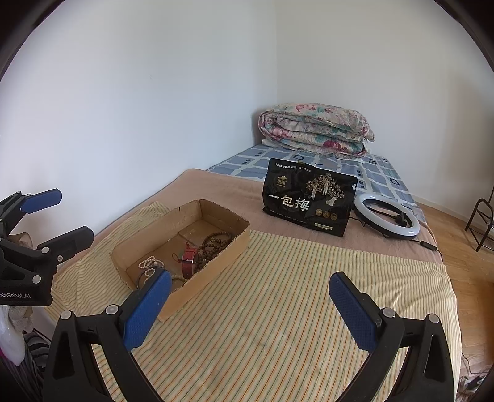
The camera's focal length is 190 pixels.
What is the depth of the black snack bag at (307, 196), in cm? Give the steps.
Real span: about 15.4 cm
Endpoints: (300, 225), (315, 166)
Span in pixels = sqrt((315 - 300)^2 + (225 - 166)^2) = 61 px
Depth = focal length * real span / span in pixels = 190 * 15.4 / 61 = 48.0 cm
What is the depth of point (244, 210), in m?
0.549
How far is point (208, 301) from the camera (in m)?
0.303
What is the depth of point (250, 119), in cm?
114.8
